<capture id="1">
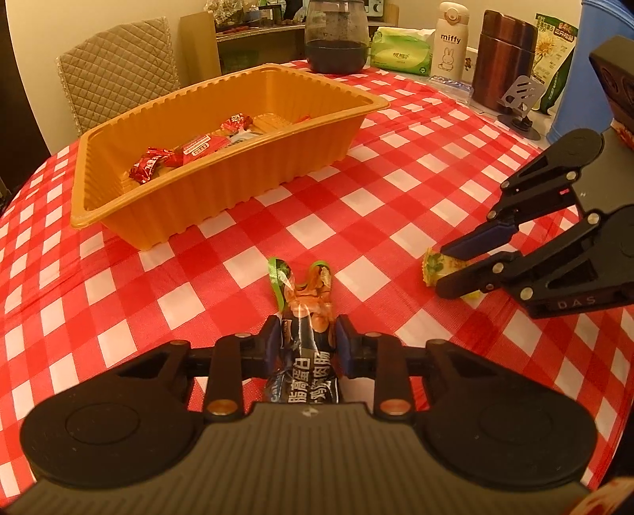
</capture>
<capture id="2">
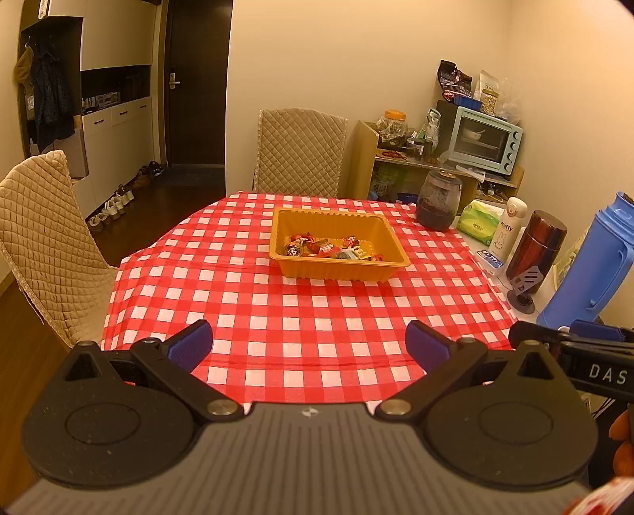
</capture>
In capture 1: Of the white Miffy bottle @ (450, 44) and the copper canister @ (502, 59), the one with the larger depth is the white Miffy bottle.
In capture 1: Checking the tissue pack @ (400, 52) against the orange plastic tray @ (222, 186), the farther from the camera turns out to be the tissue pack.
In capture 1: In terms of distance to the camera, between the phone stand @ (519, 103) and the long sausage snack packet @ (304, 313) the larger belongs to the phone stand.
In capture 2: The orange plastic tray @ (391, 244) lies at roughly 64 cm from the camera.
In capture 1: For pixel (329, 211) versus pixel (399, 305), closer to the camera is pixel (399, 305).
